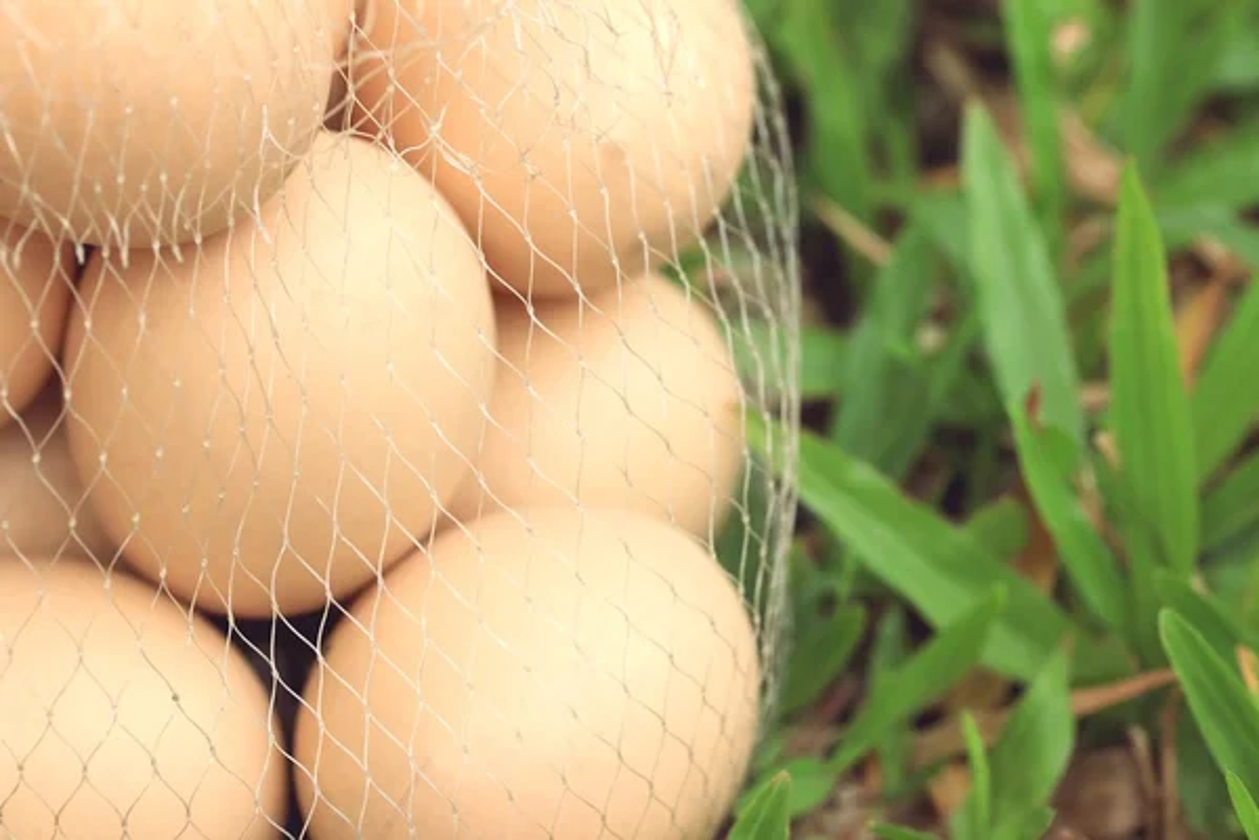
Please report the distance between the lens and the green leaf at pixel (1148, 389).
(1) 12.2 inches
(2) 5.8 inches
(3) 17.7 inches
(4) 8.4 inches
1
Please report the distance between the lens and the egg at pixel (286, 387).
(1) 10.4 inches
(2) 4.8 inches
1
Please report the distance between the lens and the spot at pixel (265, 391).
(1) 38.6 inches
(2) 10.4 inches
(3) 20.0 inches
2
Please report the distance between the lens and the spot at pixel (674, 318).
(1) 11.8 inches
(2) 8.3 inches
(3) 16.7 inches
1
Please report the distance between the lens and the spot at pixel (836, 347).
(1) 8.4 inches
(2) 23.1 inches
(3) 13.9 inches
3
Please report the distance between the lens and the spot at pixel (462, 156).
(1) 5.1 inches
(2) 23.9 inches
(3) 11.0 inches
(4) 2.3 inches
3
